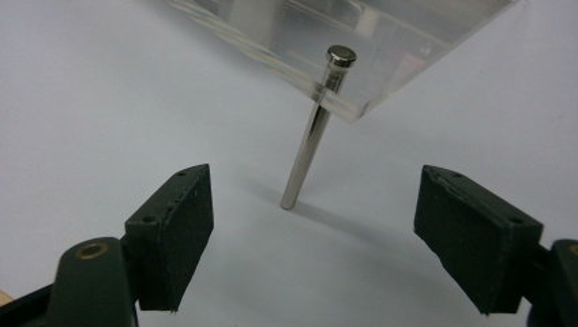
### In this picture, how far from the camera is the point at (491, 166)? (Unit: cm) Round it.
Somewhere near 15 centimeters.

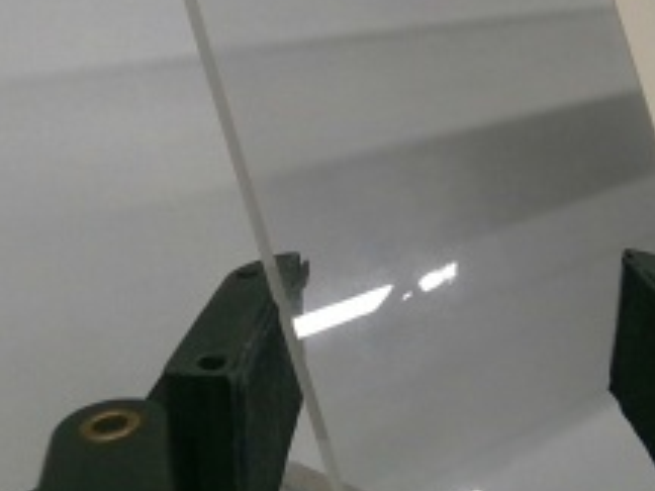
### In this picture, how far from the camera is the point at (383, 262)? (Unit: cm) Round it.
Somewhere near 19 centimeters.

